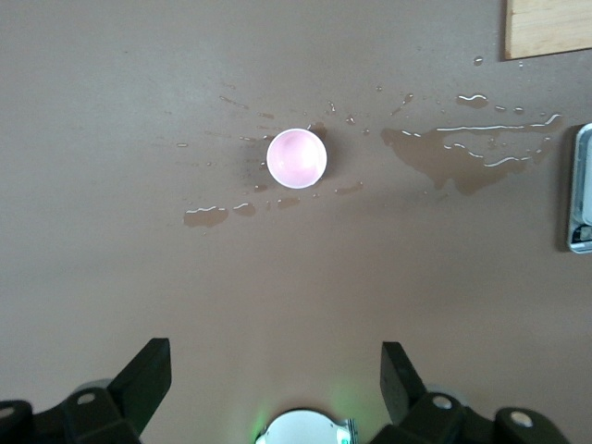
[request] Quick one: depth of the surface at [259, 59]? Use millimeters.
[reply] Approximately 500 millimeters.
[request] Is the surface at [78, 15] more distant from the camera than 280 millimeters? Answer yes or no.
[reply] Yes
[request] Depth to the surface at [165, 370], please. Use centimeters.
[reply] It's about 14.6 centimeters away.
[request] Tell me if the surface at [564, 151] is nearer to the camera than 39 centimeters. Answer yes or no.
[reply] No
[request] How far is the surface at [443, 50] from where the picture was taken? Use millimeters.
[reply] About 496 millimeters.
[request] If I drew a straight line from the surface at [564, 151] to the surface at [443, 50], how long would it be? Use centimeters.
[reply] About 24.5 centimeters, straight-line.
